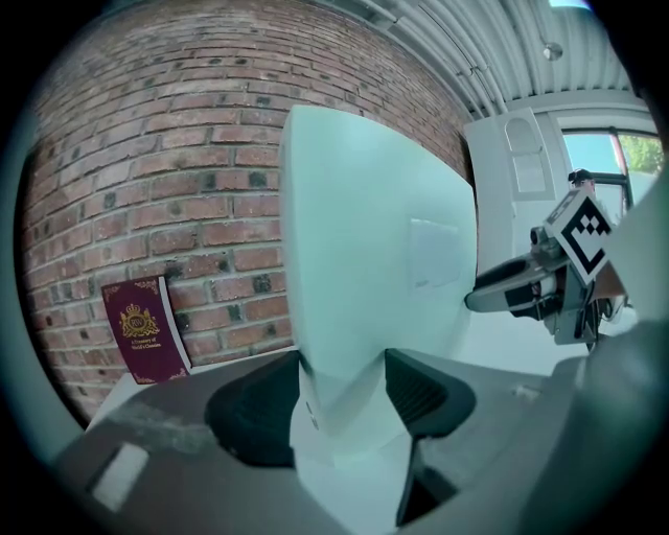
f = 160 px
How much farther than the spot at (366, 261) is the surface at (262, 215) from the camera? Use centimetres.
Approximately 23.3 cm.
Estimate the distance from the camera to the surface at (418, 173). Use centimetres.
Approximately 9.5 cm.
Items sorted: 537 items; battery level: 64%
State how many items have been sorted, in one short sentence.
537 items have been sorted.
From the camera's point of view, is the surface at (316, 182) or the surface at (198, 192) farther away?
The surface at (198, 192).
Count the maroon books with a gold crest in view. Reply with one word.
One
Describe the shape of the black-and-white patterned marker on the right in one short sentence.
The marker is square and tilted like a diamond.
depth of the surface at (201, 316) relative to the surface at (396, 168), how much more
Use centimetres.
Approximately 18.3 cm.
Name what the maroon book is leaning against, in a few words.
The brick wall
